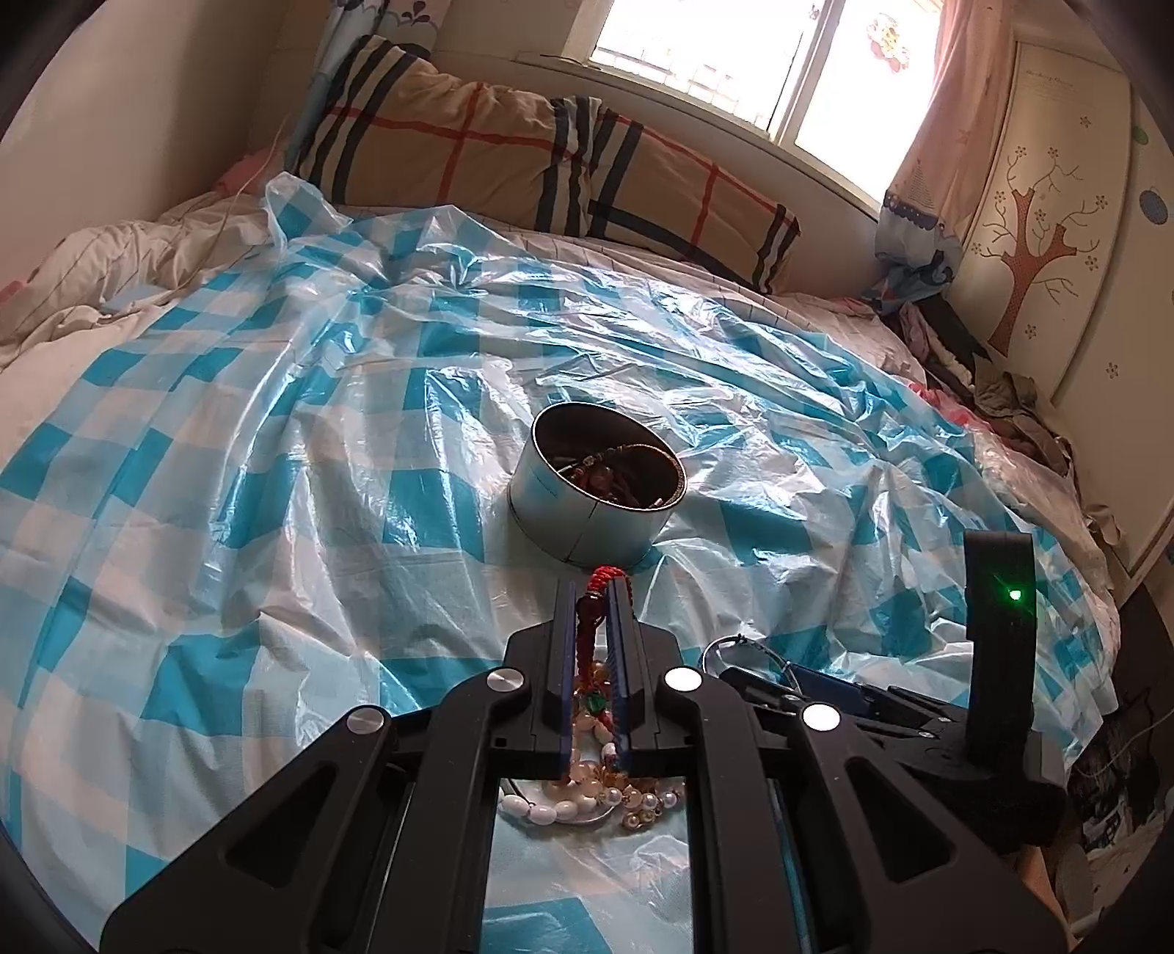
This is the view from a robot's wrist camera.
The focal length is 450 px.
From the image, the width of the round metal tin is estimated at 9 cm.
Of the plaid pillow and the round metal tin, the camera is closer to the round metal tin.
